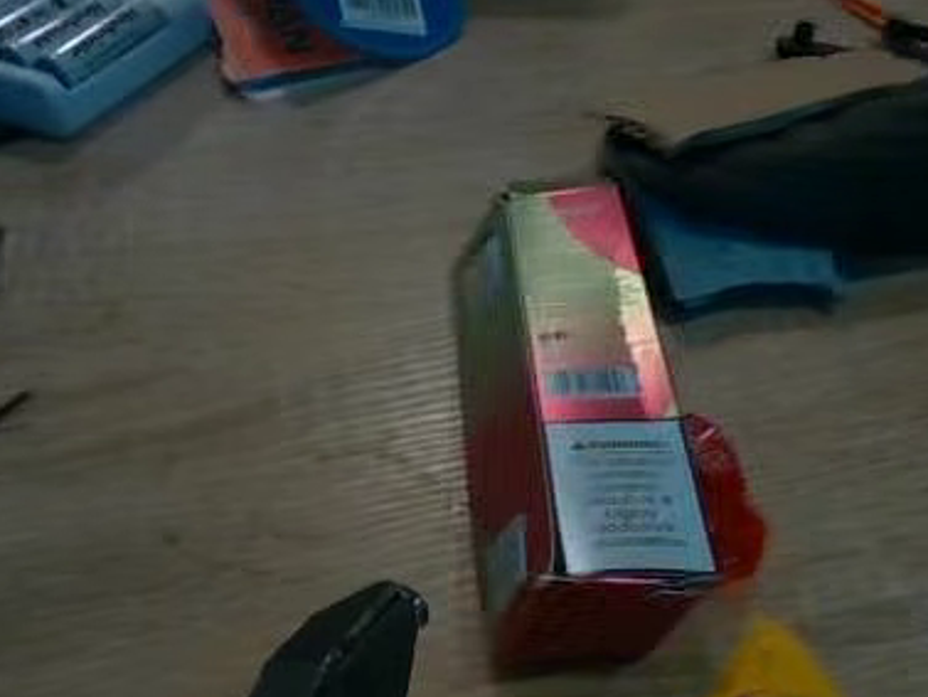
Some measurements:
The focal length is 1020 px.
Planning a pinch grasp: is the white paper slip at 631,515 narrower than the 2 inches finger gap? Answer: yes
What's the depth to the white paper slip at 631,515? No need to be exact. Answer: 7 inches
